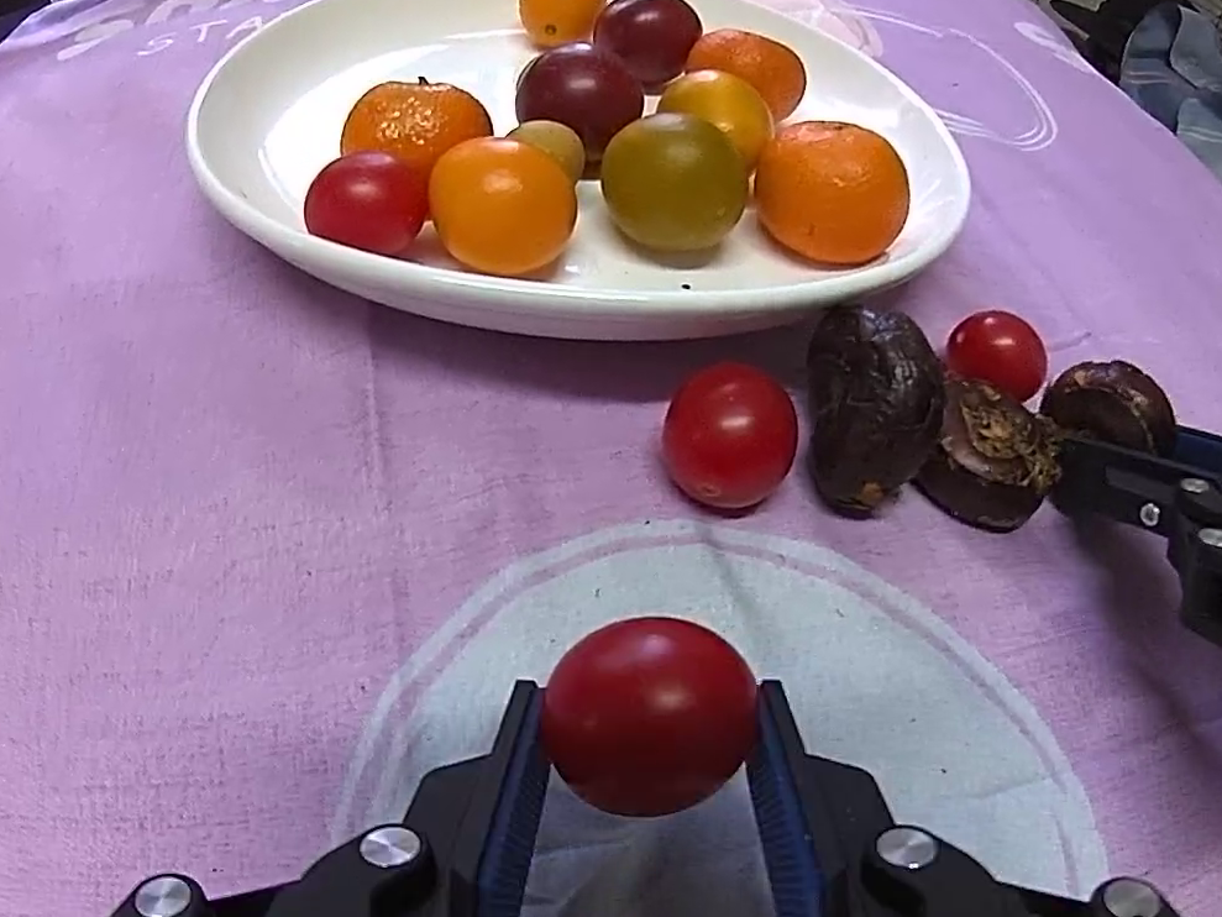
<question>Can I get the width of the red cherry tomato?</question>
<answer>32 millimeters.</answer>
